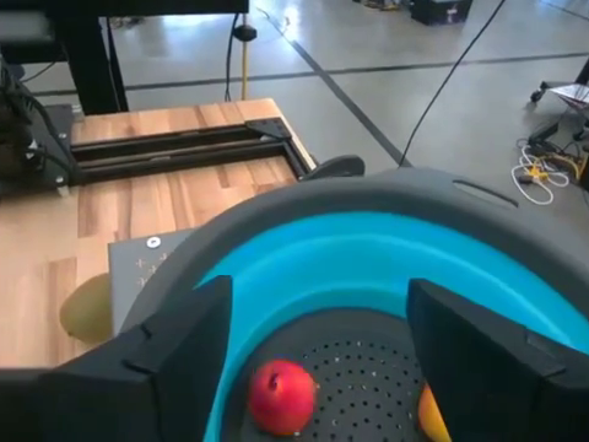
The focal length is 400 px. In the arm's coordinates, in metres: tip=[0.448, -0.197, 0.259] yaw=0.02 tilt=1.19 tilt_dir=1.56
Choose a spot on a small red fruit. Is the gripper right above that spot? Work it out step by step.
Small red fruit: pixel (282, 395)
Spot straight below the gripper: (295, 433)
Gap right in the picture: about -0.007 m
Gap up in the picture: about 0.012 m
Picture right, in the arm's axes = (cos(yaw), sin(yaw)) = (cos(0.02), sin(0.02)) = (1.000, 0.020)
Picture up, in the arm's axes = (-sin(yaw), cos(yaw)) = (-0.020, 1.000)
Move = gap right * picture right + gap up * picture up = -0.007 * (1.000, 0.020) + 0.012 * (-0.020, 1.000) = (-0.007, 0.012) m
Goal = tip + move = (0.448, -0.197) + (-0.007, 0.012) = (0.441, -0.185) m
Length of the move = sqrt((-0.007)^2 + 0.012^2) = 0.014 m
Lined up (within 0.02 m)? 0.014 < 0.02, so yes
